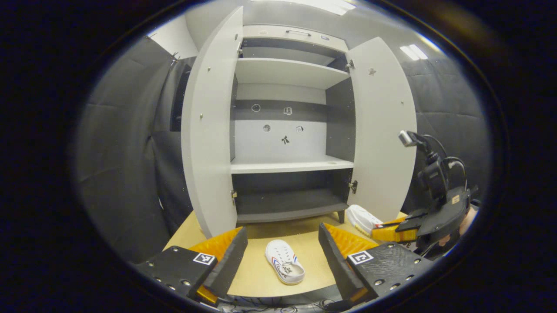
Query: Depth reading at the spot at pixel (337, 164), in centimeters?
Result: 47.9 cm
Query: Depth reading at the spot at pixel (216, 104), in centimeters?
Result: 25.8 cm
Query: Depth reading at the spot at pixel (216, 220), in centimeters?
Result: 23.5 cm
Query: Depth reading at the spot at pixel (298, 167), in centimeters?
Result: 45.6 cm
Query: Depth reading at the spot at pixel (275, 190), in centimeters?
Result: 69.7 cm
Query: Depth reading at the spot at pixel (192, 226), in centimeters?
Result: 47.8 cm
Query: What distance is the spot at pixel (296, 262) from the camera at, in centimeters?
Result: 31.0 cm
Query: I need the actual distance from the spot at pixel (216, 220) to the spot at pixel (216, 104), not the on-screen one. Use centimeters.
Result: 27.5 cm
